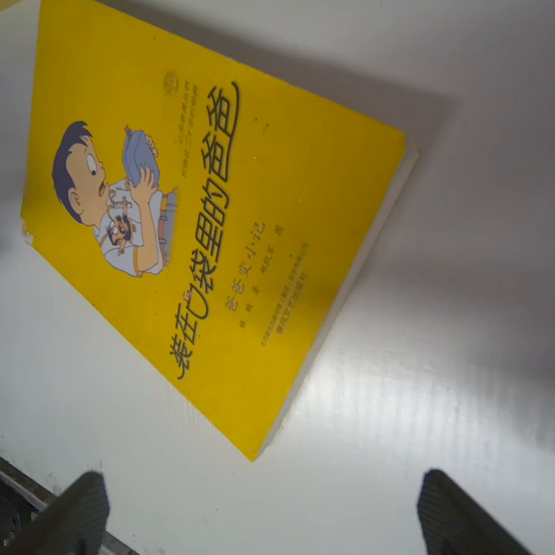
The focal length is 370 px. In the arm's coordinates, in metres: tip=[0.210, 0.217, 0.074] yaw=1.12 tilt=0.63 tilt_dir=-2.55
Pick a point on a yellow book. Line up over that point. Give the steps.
Yellow book: at (212, 189)
Spot straight below the gripper: (347, 392)
Offset right in the image ≈ -0.057 m
Offset up in the image ≈ 0.077 m
Image right, in the arm's axes = (cos(yaw), sin(yaw)) = (cos(1.12), sin(1.12)) = (0.436, 0.900)
Image up, in the arm's axes = (-sin(yaw), cos(yaw)) = (-0.900, 0.436)
Move = offset right × image right + offset up × image up = -0.057 × (0.436, 0.900) + 0.077 × (-0.900, 0.436) = (-0.094, -0.018) m
Goal = tip + move = (0.210, 0.217) + (-0.094, -0.018) = (0.116, 0.199) m
Length of the move = √((-0.094)² + (-0.018)²) = 0.096 m
Lined up already (within 0.02 m)? 0.096 ≥ 0.02, so no
